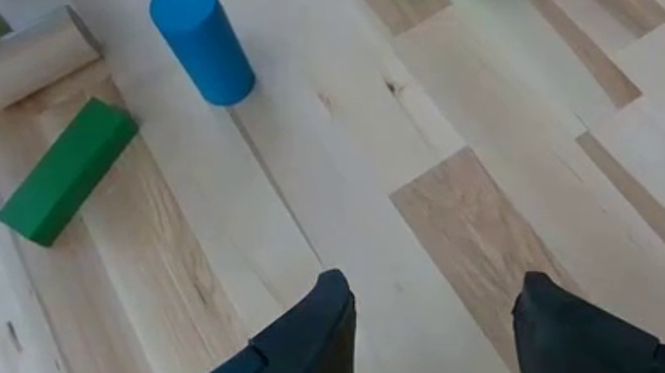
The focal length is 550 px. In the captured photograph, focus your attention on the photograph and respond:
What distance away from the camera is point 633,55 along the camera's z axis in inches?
10.46

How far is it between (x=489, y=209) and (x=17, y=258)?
0.228 metres

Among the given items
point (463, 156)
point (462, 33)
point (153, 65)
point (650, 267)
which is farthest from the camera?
point (153, 65)

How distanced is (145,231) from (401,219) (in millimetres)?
123

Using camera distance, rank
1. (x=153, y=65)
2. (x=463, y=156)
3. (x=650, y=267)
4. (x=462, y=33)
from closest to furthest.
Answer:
(x=650, y=267)
(x=463, y=156)
(x=462, y=33)
(x=153, y=65)

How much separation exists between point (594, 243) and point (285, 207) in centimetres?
14.3

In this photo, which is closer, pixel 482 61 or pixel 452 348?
pixel 452 348

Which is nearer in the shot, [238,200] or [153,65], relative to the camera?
[238,200]

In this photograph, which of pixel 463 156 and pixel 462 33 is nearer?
pixel 463 156

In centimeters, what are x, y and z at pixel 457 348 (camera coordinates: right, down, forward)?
(5.3, 6.9, 22.8)

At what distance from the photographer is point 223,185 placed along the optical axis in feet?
0.902

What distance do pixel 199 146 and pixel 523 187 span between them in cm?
16.1

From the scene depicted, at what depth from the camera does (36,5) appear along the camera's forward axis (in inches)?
13.36

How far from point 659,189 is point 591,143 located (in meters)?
0.037

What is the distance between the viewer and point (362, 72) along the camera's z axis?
28.7cm

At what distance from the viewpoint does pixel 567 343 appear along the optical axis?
0.076 m

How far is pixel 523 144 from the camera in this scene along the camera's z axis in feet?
0.845

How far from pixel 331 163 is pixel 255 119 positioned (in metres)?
0.048

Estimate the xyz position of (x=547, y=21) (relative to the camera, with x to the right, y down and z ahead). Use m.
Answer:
(0.112, -0.087, 0.281)

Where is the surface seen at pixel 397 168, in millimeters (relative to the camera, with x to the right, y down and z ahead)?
(32, -8, 263)

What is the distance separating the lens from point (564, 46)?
274 millimetres

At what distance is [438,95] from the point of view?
0.902ft

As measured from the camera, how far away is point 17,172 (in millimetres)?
297
